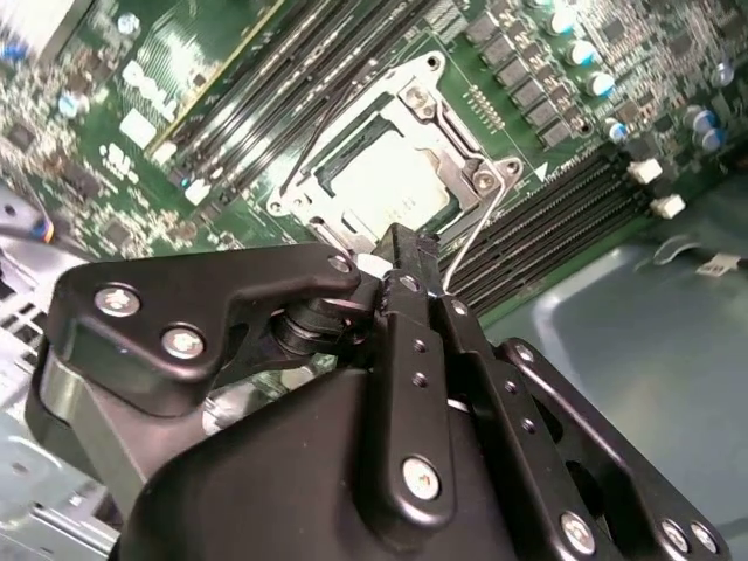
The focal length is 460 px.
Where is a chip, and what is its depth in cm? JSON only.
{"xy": [512, 73], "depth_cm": 17.8}
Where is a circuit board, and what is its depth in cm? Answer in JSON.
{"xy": [237, 75], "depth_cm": 18.4}
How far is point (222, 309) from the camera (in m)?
0.081
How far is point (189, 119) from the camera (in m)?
0.182
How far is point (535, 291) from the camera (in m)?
0.231
